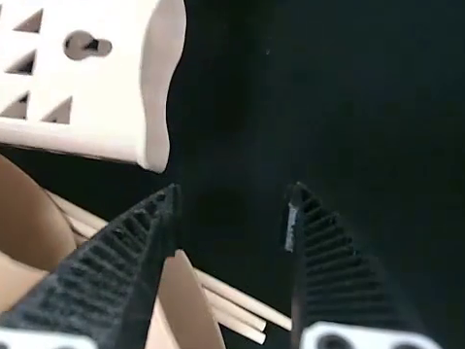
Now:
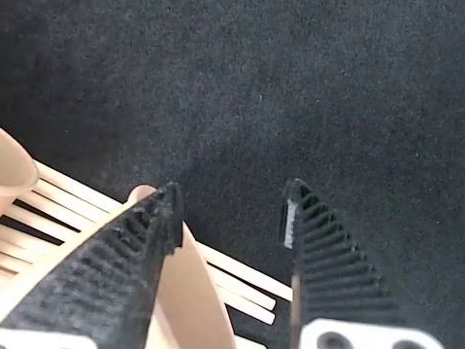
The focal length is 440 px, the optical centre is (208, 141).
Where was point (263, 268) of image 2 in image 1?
[253, 290]
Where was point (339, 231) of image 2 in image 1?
on the gripper
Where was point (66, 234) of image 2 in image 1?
hidden
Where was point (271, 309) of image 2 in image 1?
[262, 330]
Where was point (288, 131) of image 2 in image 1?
[274, 169]
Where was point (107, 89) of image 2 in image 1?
hidden
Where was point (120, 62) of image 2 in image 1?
hidden
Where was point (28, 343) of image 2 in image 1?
on the gripper
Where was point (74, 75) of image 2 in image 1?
hidden
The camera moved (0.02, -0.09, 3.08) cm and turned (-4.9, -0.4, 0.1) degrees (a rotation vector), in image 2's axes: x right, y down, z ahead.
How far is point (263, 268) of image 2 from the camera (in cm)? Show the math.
Same point in image 1: (253, 290)
Lens distortion: small
Corrected for the turn = (253, 290) rotated by (4.9, 0.4, -0.1) degrees = (255, 249)
Shift in y = 249 - 268 = -19 px
Pixels from centre = 249 - 141 = 108 px
Depth = (focal length * move down - pixels from centre * move ahead) / shift = (440 * (-0.09) - 108 * 3.08) / (-19) = (-39.6 - 332.64) / (-19) = -372.24 / (-19) = 19.6 cm
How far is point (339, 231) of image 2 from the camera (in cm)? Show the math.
Same point in image 1: it moves with the camera, so can't triangulate
Depth by eye ≈ 11.0 cm
